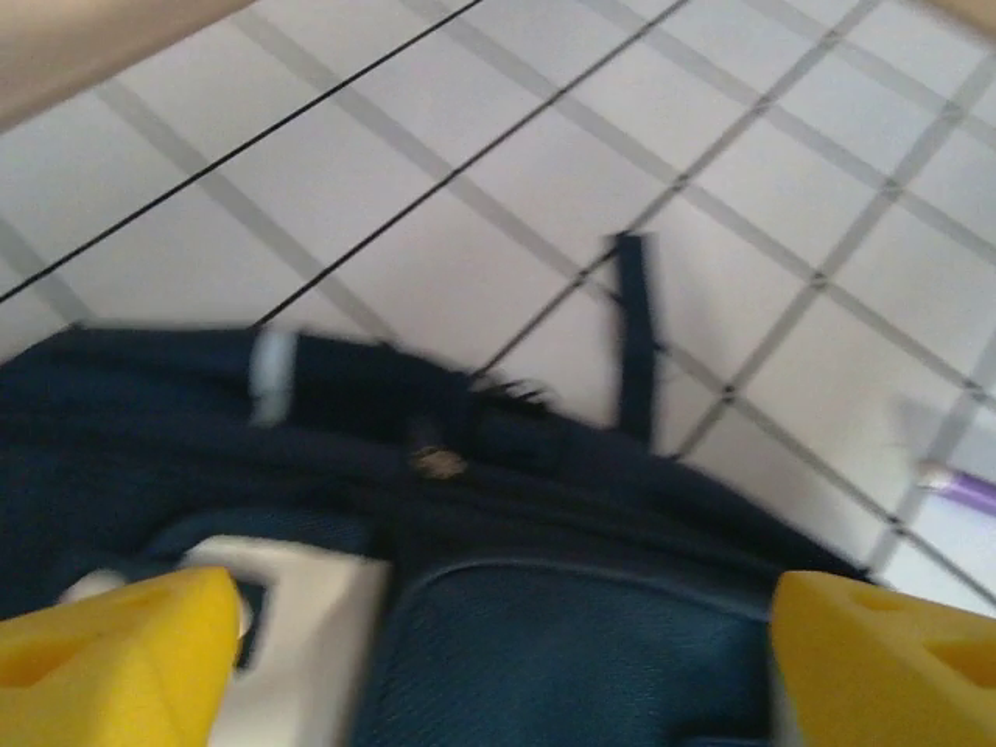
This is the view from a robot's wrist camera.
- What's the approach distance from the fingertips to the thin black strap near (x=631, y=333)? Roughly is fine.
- 9 inches
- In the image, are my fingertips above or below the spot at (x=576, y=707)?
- above
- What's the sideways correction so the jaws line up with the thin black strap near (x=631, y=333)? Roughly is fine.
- 3 inches right
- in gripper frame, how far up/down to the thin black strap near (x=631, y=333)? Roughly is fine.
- 2 inches down
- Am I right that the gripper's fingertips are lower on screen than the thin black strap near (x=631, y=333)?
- yes
